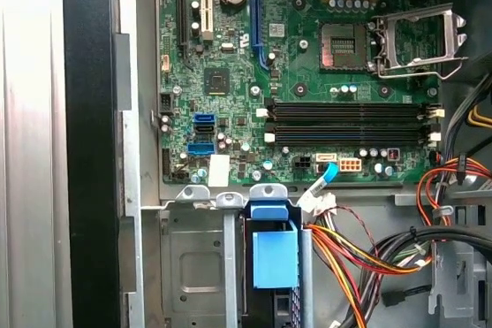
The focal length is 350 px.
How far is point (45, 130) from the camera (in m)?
0.305
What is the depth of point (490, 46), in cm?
25.8
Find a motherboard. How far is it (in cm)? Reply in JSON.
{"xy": [275, 94], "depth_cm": 29.9}
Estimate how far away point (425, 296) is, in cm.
32.6
